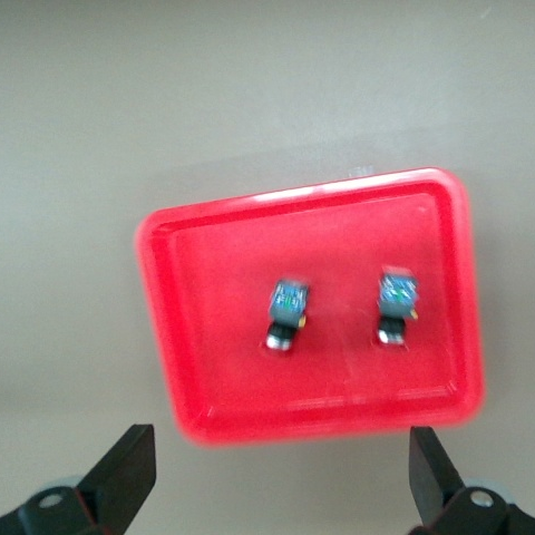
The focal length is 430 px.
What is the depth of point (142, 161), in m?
0.449
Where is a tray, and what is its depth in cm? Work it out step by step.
Location: (341, 380)
Edge pixels: (155, 332), (476, 292)
Span in the image = sqrt((476 - 155)^2 + (332 - 292)^2) = 323 px
True span: about 33.0 cm
Depth = focal length * true span / span in the image = 430 * 33.0 / 323 = 43.9 cm
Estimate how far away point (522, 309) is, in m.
0.442
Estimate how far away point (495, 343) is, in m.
0.452
